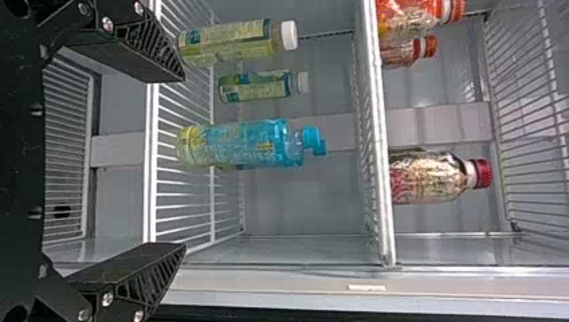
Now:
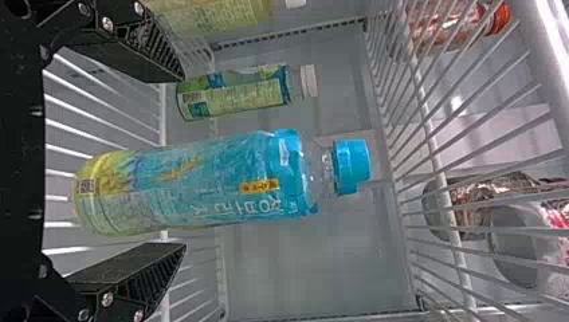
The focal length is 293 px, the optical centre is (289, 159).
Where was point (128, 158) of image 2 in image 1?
[203, 129]
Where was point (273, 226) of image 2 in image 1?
[277, 176]
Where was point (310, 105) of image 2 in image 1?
[309, 92]
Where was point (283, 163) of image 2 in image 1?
[276, 136]
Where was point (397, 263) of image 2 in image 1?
[358, 205]
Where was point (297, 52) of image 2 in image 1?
[303, 52]
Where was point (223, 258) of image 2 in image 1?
[243, 194]
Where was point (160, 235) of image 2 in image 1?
[209, 172]
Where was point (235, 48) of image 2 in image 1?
hidden
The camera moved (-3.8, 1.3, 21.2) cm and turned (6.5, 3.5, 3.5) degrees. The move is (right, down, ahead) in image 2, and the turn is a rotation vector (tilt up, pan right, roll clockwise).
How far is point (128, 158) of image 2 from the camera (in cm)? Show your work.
Match in image 1: (203, 129)
Lens distortion: small
Corrected for the turn = (203, 129) rotated by (-6.5, -3.5, -3.5) degrees = (183, 168)
Shift in x = 183 − 128 = 55 px
Pixels from centre = 183 − 289 = -106 px
Depth = (focal length × move right − pixels from centre × move ahead) / shift = (293 × (-3.8) − (-106) × 21.2) / 55 = (-1113.4 − (-2247.2)) / 55 = 1133.8 / 55 = 20.6 cm
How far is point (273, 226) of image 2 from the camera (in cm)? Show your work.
Match in image 1: (277, 176)
Lens distortion: small
Corrected for the turn = (277, 176) rotated by (-6.5, -3.5, -3.5) degrees = (261, 211)
Shift in y = 211 − 226 = -15 px
Pixels from centre = 211 − 159 = 52 px
Depth = (focal length × move down − pixels from centre × move ahead) / shift = (293 × 1.3 − 52 × 21.2) / (-15) = (380.9 − 1102.4) / (-15) = -721.5 / (-15) = 48.1 cm
